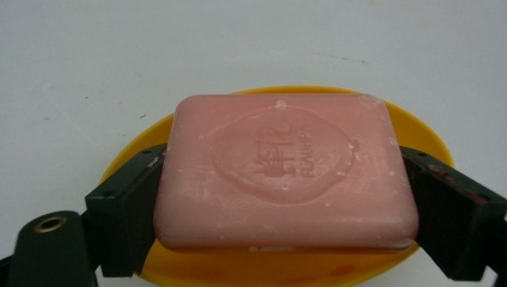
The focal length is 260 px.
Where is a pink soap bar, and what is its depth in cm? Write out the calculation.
Position in the image: (286, 181)
Edge pixels: (163, 173), (404, 173)
Size in pixels = 404 - 163 = 241 px
Physical size: about 7.2 cm
Distance = focal length * physical size / size in pixels = 260 * 7.2 / 241 = 7.8 cm
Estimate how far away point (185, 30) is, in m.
0.206
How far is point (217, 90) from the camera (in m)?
0.179
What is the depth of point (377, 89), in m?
0.178
